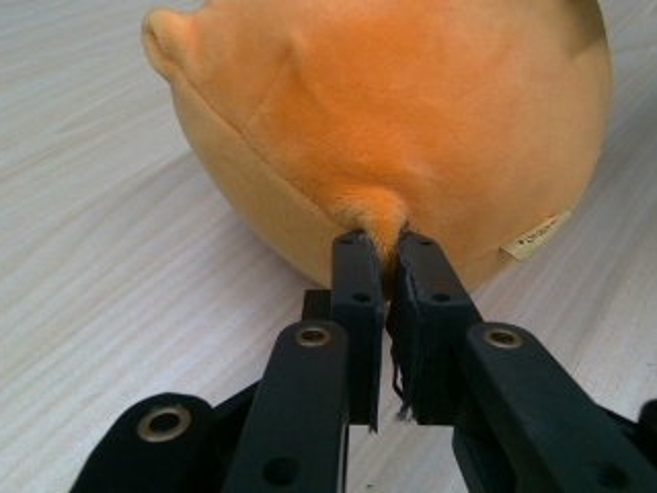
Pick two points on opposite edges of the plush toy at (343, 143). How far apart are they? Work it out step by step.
Real span ≈ 12.2 cm
Endpoints: (191, 143), (600, 143)
Apparent span = 600 - 191 = 409 px
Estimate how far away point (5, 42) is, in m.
0.276
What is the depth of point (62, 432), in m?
0.137
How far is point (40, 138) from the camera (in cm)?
22.0
